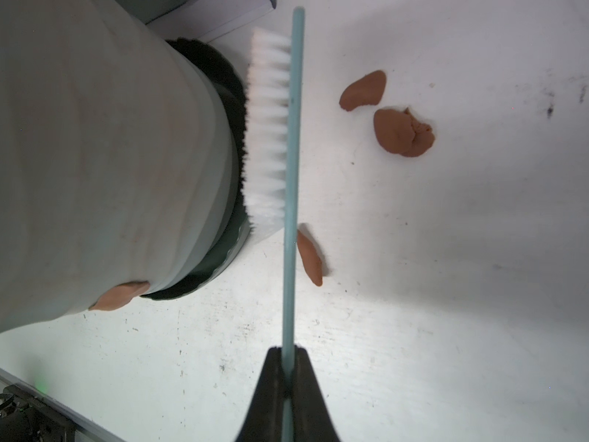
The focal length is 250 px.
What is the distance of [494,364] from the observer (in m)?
0.146

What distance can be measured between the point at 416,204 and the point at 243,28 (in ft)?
0.664

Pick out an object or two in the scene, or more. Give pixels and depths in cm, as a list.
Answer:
- teal brush [269, 130]: 9.0 cm

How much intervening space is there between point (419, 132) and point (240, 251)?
0.153 m

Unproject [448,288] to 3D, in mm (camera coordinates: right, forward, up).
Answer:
(92, 155, -37)

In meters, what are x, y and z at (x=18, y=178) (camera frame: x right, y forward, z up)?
(-0.098, 0.082, 0.014)

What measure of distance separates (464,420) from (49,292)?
0.743ft

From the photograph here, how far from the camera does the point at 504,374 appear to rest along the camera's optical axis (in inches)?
5.67

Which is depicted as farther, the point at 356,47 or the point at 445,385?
the point at 356,47

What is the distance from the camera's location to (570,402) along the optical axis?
0.134 m

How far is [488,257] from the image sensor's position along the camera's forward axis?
0.487 ft

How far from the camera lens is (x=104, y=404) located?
27.5cm

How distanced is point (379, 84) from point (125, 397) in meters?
0.373

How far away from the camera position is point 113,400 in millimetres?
269

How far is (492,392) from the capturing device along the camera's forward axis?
0.146 m

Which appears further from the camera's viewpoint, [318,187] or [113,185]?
[318,187]

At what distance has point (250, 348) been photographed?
0.667 ft

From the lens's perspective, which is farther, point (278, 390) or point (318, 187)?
point (318, 187)
